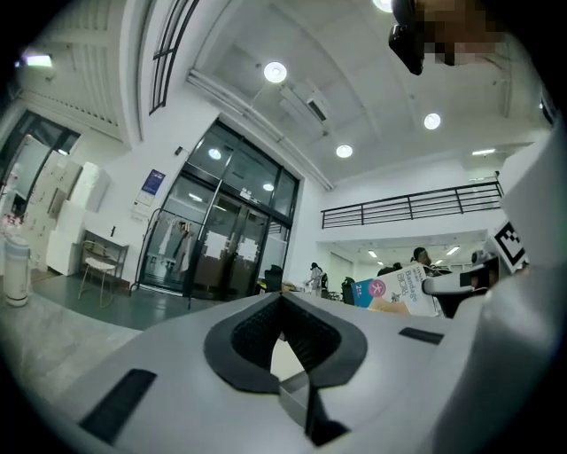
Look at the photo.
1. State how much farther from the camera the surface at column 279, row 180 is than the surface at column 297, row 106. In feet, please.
4.4
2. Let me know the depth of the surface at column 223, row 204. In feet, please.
9.5
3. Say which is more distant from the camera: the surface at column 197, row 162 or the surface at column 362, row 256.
surface at column 362, row 256
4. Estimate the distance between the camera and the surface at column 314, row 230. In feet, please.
15.1
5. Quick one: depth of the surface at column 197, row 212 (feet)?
8.2
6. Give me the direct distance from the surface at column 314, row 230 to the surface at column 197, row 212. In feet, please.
11.9
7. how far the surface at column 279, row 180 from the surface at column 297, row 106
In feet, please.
7.1
